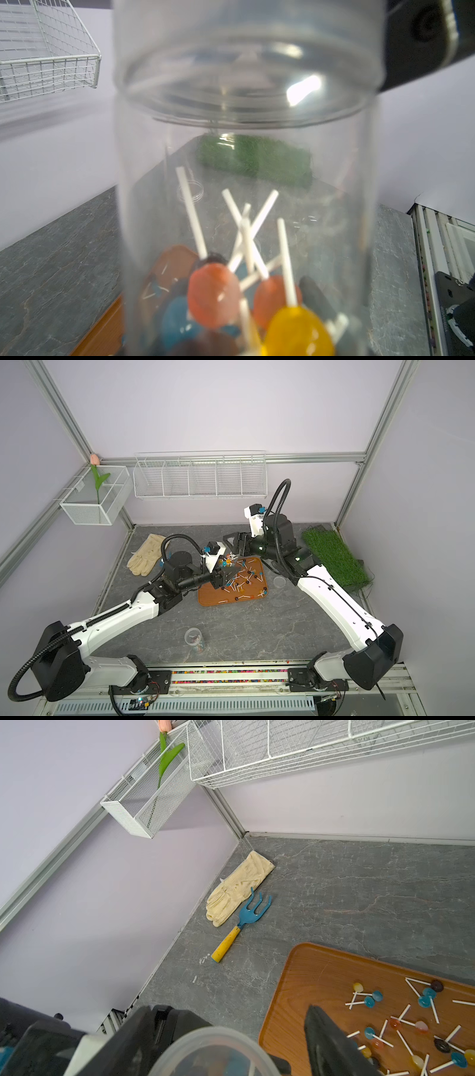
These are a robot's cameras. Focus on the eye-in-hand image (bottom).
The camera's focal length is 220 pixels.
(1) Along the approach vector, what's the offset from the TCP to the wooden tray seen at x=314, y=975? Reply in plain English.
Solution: Looking down the gripper's axis, the fingertips are behind the wooden tray seen at x=314, y=975 by 25.6 centimetres.
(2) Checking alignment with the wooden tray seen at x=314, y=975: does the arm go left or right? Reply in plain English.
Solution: With the gripper as reference, the wooden tray seen at x=314, y=975 sits to the right.
